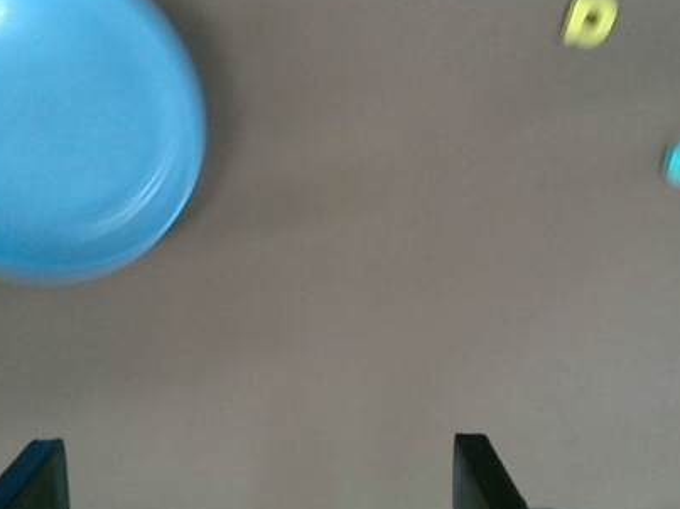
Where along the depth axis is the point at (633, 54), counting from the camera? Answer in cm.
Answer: 38.3cm
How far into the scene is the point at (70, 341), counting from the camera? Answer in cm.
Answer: 45.7cm
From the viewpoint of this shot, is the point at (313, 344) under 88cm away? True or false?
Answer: true
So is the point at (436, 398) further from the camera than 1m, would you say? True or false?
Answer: false
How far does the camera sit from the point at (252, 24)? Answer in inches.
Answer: 14.0in
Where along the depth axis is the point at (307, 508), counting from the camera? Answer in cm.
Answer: 55.9cm
